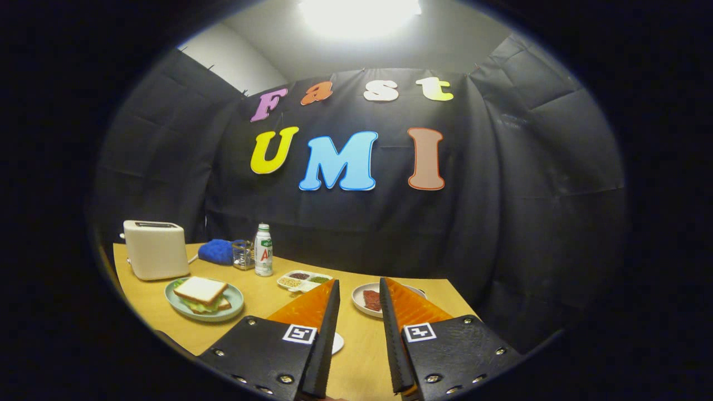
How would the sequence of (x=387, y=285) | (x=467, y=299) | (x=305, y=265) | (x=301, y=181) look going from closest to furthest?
(x=387, y=285)
(x=467, y=299)
(x=305, y=265)
(x=301, y=181)

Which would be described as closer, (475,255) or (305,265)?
(475,255)

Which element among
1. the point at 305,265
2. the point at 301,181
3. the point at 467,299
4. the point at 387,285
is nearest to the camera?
the point at 387,285

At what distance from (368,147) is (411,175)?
9.20 inches

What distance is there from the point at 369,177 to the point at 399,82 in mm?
699

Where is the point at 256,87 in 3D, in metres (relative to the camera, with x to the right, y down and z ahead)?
(-0.979, -1.270, 1.095)

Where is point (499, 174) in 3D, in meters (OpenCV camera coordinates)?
(0.546, -0.153, 0.567)

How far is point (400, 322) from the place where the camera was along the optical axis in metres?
0.08

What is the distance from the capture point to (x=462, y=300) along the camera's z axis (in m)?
0.39

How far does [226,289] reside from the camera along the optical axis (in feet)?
1.03

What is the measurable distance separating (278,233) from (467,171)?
2.940 ft

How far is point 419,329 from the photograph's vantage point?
6.2 cm

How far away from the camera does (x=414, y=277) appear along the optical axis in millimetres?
684

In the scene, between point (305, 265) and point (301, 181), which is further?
point (301, 181)

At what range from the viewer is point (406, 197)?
70.5cm

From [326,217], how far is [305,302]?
675 mm

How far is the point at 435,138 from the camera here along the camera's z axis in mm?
696

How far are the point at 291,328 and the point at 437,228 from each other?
2.299 ft

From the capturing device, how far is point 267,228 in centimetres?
55.8

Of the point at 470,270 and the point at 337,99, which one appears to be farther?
the point at 337,99

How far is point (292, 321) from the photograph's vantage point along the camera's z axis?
2.93 inches

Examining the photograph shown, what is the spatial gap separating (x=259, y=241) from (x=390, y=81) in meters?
1.12

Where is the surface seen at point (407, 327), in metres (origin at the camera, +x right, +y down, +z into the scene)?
(0.021, 0.064, 0.065)
